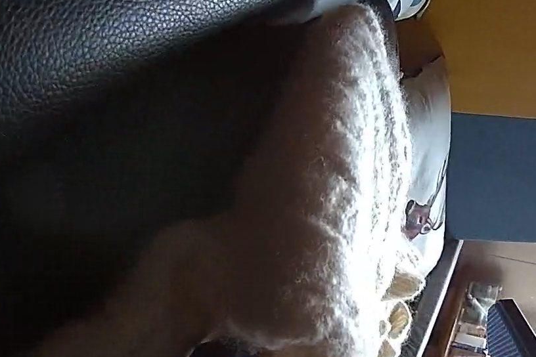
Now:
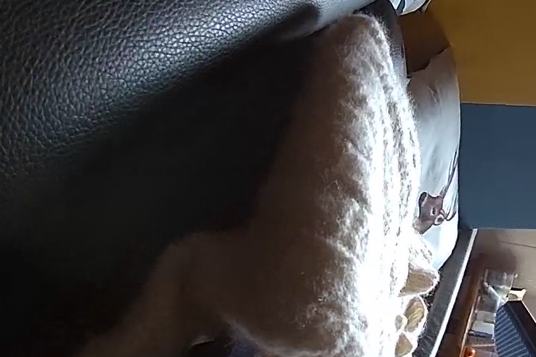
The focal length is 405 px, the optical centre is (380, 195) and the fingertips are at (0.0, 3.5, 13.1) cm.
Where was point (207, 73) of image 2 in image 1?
[195, 45]
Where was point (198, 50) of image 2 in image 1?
[187, 20]
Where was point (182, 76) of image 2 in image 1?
[169, 45]
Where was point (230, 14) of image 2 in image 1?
out of view
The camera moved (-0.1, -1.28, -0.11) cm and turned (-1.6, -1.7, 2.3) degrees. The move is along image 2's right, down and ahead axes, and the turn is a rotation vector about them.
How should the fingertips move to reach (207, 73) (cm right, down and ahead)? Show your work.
Same point in image 1: (195, 45)
Lens distortion: too large to triangulate
Depth by eye ≈ 12.1 cm
Right of the camera ≈ -5.7 cm
Down from the camera ≈ -4.0 cm
Offset = (right, down, depth) - fingertips = (-5.7, -4.0, 12.1) - (0.0, 3.5, 13.1) = (-5.7, -7.5, -1.0) cm
Between the fingers? no
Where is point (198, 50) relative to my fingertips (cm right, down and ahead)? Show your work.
Same point in image 1: (187, 20)
Lens distortion: too large to triangulate
Depth by eye ≈ 11.3 cm
Right of the camera ≈ -5.8 cm
Down from the camera ≈ -4.6 cm
Offset = (right, down, depth) - fingertips = (-5.8, -4.6, 11.3) - (0.0, 3.5, 13.1) = (-5.8, -8.1, -1.8) cm
Between the fingers? no
